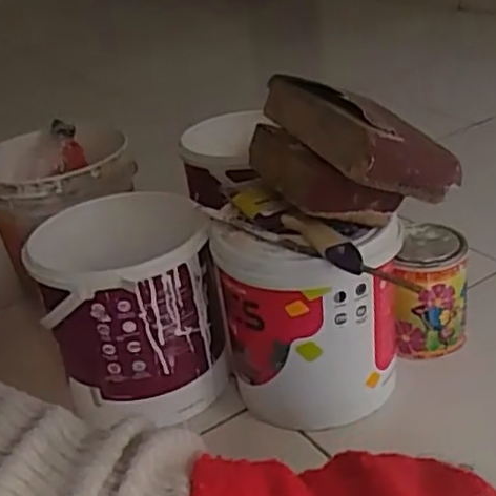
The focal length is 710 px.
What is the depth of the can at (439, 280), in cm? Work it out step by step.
Edge pixels: (430, 223), (428, 359)
True size ≈ 14.9 cm
Apparent size = √((430 - 428)² + (359 - 223)²) = 136 px
Distance = focal length · true size / apparent size = 710 · 14.9 / 136 = 77.8 cm
